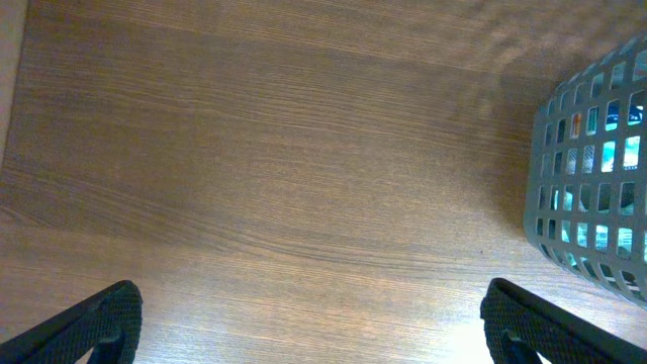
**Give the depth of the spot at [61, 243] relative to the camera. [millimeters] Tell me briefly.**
416 mm.

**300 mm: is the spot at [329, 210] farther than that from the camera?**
Yes

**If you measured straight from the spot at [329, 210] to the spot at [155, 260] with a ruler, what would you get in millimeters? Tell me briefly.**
Straight line: 230 mm.

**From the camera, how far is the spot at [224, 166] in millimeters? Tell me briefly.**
About 419 mm from the camera.

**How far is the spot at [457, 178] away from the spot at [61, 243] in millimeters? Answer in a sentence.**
I get 513 mm.

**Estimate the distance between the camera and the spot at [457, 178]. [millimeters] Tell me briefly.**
Around 418 mm.

